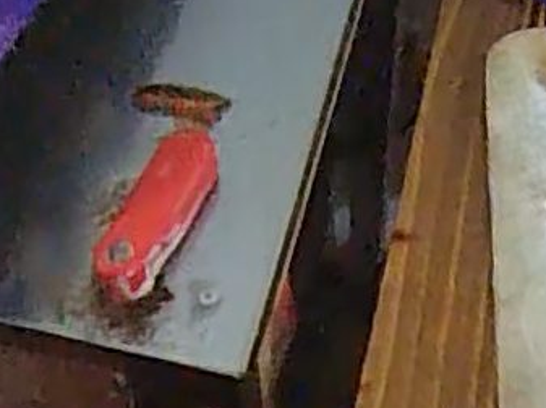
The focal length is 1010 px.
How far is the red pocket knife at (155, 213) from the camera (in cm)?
37.6
